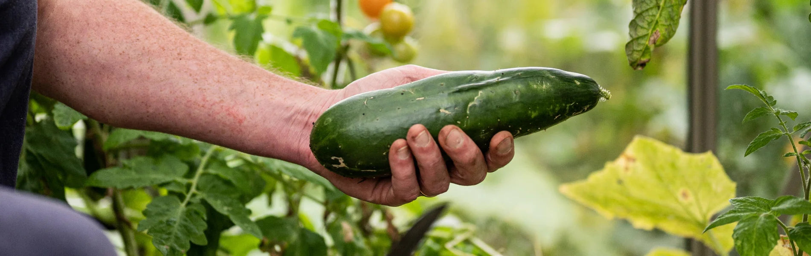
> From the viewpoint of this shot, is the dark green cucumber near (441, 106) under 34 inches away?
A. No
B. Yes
B
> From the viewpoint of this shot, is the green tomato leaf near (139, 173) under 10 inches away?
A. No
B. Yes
A
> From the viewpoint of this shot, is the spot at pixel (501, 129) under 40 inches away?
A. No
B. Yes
B
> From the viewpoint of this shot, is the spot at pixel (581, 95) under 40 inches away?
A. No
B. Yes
B
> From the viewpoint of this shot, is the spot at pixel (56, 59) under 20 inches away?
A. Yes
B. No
B
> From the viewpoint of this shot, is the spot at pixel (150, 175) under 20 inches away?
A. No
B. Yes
A
